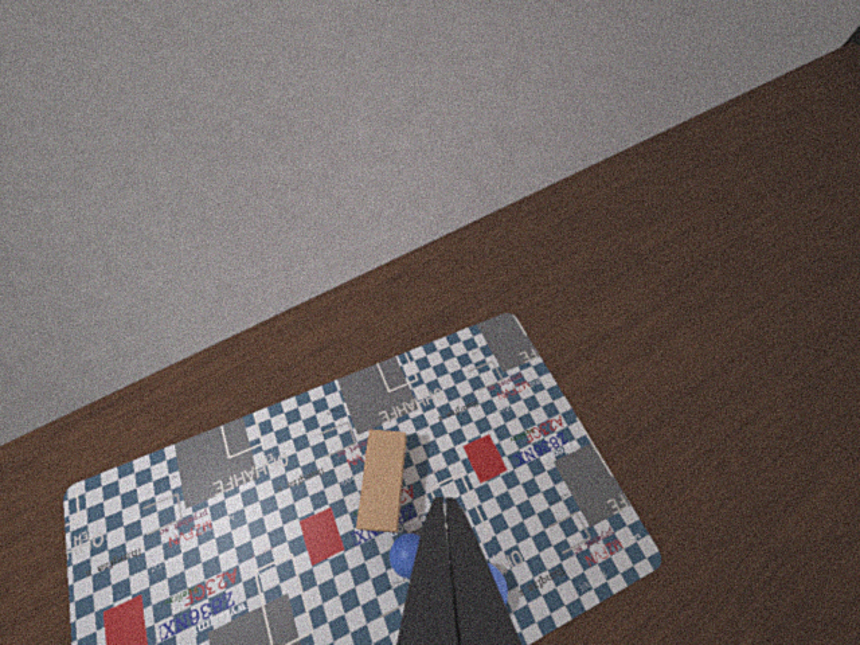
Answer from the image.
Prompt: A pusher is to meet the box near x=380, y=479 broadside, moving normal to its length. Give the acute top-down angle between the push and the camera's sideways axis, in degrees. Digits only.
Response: 1

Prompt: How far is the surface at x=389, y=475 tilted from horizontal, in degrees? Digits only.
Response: 0

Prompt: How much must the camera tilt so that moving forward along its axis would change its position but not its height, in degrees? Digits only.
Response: 62

